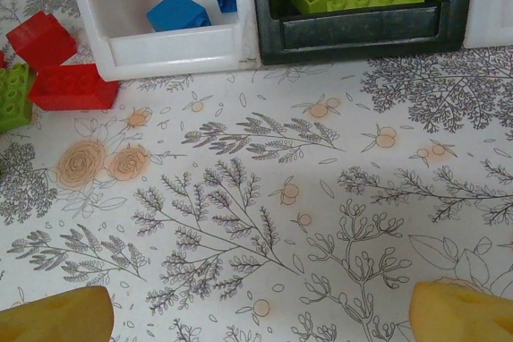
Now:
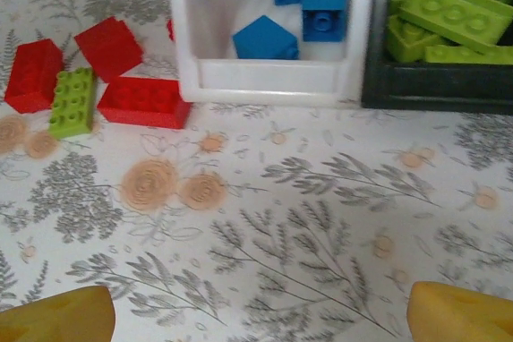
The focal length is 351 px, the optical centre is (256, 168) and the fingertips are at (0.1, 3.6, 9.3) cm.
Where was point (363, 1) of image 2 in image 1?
out of view
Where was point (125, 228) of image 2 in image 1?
[59, 205]
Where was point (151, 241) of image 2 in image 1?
[82, 214]
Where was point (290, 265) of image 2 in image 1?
[204, 220]
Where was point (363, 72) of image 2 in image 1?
[256, 30]
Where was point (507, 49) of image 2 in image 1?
out of view
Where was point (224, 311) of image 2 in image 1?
[144, 268]
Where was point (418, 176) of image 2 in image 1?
[324, 125]
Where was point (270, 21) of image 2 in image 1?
out of view
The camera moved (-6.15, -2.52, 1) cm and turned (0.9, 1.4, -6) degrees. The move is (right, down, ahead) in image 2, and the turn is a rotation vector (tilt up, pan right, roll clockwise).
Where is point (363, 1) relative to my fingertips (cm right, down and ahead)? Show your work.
In image 1: out of view, so can't triangulate
Depth ≈ 19.6 cm
Right of the camera ≈ 6.0 cm
Down from the camera ≈ -9.5 cm
From the fingertips = (right, down, depth) − fingertips = (6.0, -9.5, 19.6) − (0.1, 3.6, 9.3) = (5.9, -13.1, 10.3) cm
Would the fingertips close on that exact spot? no
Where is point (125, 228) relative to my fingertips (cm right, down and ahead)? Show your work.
In image 1: (59, 205)
Lens distortion: small
Corrected for the turn = (59, 205) rotated by (-0.9, -1.4, 6) degrees = (44, 190)
Parallax in x = 44 − 125 = -81 px
Pixels from centre = 44 − 256 = -212 px
Depth = (focal length × move right − pixels from centre × move ahead) ÷ parallax = (351 × (-6.15) − (-212) × 1) ÷ (-81) = (-2158.65 − (-212)) ÷ (-81) = -1946.65 ÷ (-81) = 24.0 cm
Right of the camera = (x − centre x) × depth ÷ focal length = (125 − 256) × 24.0 ÷ 351 = -9.0 cm
Down from the camera = (y − centre y) × depth ÷ focal length = (228 − 168) × 24.0 ÷ 351 = 4.1 cm
From the fingertips = (right, down, depth) − fingertips = (-9.0, 4.1, 24.0) − (0.1, 3.6, 9.3) = (-9.1, 0.5, 14.7) cm
Would the fingertips close on that exact spot? no
